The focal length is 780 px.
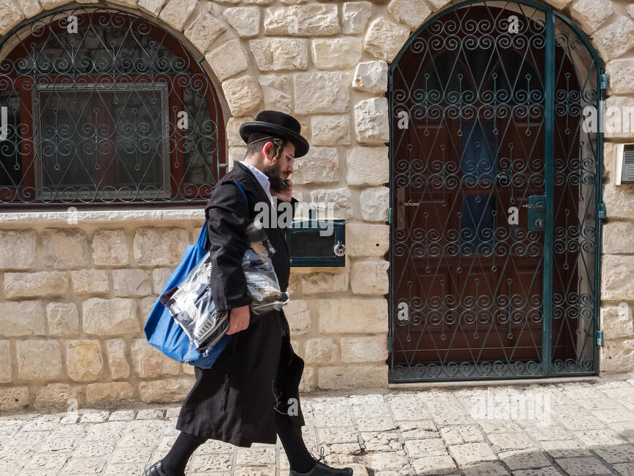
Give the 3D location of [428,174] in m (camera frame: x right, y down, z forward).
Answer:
(0.77, -0.43, 5.37)

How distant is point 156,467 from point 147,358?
1549 mm

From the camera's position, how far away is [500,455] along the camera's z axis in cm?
409

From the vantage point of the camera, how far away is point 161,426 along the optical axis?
4697mm

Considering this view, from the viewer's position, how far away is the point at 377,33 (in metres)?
5.02

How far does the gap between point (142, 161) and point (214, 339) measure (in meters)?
2.20

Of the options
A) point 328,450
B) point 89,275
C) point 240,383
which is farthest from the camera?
point 89,275

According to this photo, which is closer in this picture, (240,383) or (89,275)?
(240,383)

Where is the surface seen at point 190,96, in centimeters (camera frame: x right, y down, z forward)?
(-84, -94, 518)

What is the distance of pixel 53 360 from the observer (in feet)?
16.4

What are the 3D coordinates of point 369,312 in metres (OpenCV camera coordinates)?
(0.34, 0.49, 5.16)

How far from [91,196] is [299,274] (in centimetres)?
148

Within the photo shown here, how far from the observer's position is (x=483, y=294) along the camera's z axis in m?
5.45

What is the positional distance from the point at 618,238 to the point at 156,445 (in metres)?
3.29

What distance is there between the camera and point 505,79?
17.3 feet

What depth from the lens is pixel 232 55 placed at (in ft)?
16.3

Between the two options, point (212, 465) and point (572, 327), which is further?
point (572, 327)

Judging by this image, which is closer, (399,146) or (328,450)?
(328,450)

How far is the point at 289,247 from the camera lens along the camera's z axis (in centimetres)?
503

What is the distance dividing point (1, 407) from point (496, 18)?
4159 mm

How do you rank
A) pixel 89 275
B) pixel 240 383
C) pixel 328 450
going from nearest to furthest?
pixel 240 383
pixel 328 450
pixel 89 275

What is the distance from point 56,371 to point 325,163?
2.21 metres

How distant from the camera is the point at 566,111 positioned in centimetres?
533
